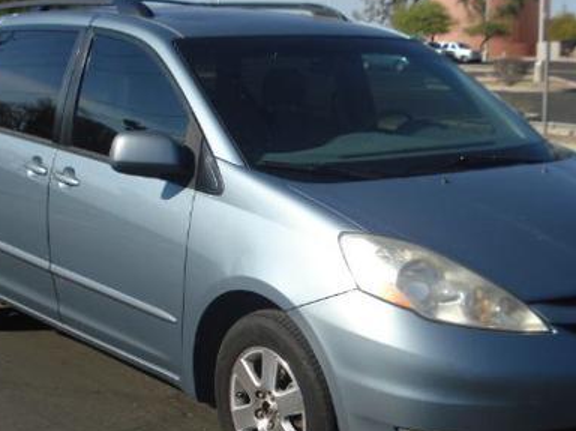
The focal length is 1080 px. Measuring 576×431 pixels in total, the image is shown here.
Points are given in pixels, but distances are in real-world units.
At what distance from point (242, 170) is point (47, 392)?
181 centimetres

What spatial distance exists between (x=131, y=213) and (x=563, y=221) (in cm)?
181

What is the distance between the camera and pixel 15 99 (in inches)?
227

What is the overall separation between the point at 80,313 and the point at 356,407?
6.38 feet

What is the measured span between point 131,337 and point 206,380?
20.0 inches

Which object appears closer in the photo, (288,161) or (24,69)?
(288,161)

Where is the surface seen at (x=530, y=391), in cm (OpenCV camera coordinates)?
(77, 56, 339)

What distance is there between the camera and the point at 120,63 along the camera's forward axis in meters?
5.03

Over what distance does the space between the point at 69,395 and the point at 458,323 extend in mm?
2447

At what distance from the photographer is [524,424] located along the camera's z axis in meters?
3.42

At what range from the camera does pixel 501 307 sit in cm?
349

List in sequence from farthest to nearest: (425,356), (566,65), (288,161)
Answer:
(566,65)
(288,161)
(425,356)

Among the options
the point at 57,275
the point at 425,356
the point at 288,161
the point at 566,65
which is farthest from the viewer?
the point at 566,65

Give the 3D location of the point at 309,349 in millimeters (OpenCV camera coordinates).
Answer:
(75, 462, 3730)

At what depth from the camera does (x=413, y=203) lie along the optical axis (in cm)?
397

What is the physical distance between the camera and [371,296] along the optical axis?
3579 millimetres

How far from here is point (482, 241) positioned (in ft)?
12.2

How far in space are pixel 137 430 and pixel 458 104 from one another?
2.14 meters

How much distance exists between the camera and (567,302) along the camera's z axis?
3.53 metres

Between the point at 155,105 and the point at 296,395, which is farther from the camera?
the point at 155,105

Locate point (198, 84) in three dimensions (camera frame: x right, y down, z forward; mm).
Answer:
(-374, -548, 4585)

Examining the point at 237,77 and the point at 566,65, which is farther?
the point at 566,65

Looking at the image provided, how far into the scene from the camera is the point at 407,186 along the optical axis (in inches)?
163
